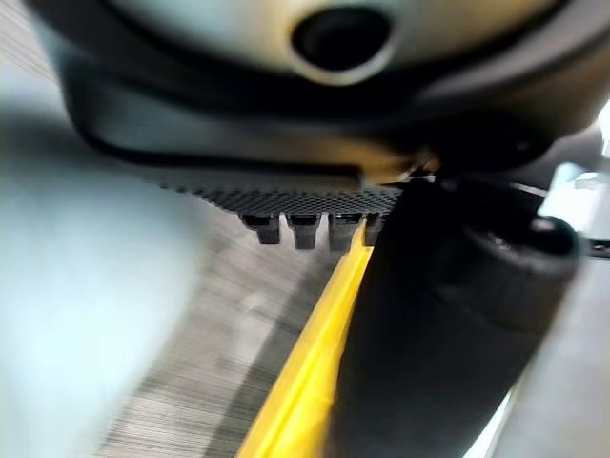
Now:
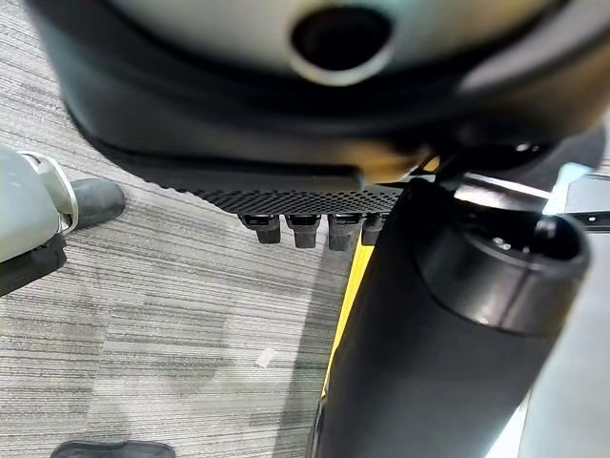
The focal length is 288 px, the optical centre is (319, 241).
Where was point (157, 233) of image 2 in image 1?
hidden
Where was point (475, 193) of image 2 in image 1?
moved
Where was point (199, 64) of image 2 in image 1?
on the gripper
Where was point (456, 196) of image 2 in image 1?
moved
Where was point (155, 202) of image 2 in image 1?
hidden
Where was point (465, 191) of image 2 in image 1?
moved
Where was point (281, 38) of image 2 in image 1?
moved
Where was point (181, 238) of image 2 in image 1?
hidden
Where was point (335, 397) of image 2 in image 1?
on the gripper
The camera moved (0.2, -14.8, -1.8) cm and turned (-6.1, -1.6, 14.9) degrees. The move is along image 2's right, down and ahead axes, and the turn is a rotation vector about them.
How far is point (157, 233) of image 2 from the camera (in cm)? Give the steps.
Same point in image 1: hidden, so can't triangulate
Depth by eye ≈ 47.6 cm
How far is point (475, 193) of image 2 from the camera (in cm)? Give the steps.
Same point in image 1: it moved, so can't triangulate
Depth by eye ≈ 6.1 cm
